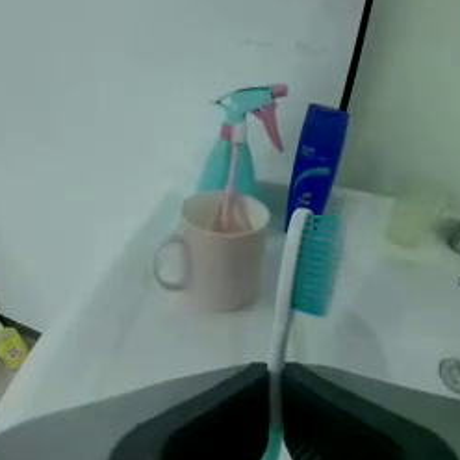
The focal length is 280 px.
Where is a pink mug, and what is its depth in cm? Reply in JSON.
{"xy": [221, 275], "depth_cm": 23.8}
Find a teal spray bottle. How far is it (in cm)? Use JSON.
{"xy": [242, 102], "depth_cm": 28.9}
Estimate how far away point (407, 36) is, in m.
0.441
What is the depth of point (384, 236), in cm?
41.3
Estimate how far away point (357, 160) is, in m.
0.570
